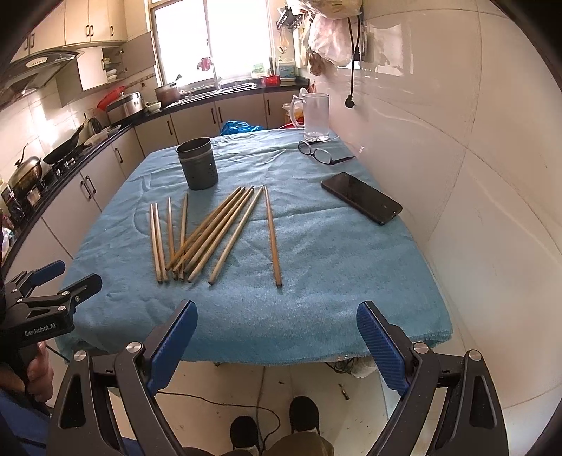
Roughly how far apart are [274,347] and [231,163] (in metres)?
0.465

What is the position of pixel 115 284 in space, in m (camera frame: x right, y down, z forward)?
(-0.272, 0.072, 0.285)

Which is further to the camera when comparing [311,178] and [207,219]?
[311,178]

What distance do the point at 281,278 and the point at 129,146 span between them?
1728 mm

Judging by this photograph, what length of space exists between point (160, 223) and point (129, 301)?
0.587 ft

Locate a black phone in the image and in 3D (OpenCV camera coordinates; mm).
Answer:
[362,196], at (162, -86, 383)

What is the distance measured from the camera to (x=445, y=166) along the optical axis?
0.331 meters

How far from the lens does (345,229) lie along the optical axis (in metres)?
0.338

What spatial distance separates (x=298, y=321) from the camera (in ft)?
0.773

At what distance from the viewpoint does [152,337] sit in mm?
75

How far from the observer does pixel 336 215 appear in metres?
0.363

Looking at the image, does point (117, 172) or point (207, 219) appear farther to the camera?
point (117, 172)

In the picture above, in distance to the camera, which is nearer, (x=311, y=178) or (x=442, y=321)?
(x=442, y=321)

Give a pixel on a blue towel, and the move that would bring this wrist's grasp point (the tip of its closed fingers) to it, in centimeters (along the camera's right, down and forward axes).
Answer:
[316,281], offset (5.1, 1.5, 14.7)

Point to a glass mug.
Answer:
[314, 117]

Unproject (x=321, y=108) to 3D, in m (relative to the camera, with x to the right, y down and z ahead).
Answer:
(0.129, -0.391, 0.535)

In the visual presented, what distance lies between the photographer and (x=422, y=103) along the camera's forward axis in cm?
33.6

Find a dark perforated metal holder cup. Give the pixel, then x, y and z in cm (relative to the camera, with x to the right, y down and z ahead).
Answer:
(197, 162), at (-16.6, -16.4, 40.5)

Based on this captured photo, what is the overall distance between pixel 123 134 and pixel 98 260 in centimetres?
144.1

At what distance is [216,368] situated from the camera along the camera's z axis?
82.8cm

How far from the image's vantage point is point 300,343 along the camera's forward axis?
0.226 meters
